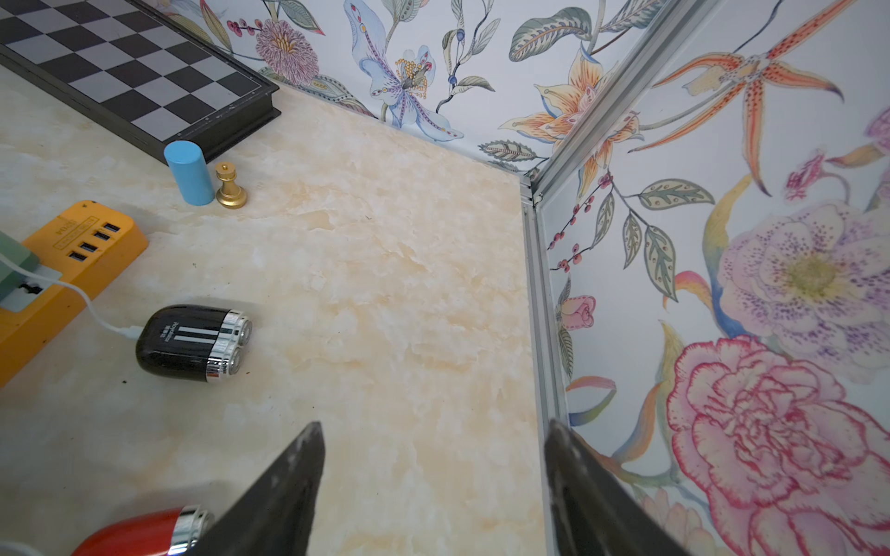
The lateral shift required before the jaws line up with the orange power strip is 290mm to the left.
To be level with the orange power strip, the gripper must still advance 176mm.
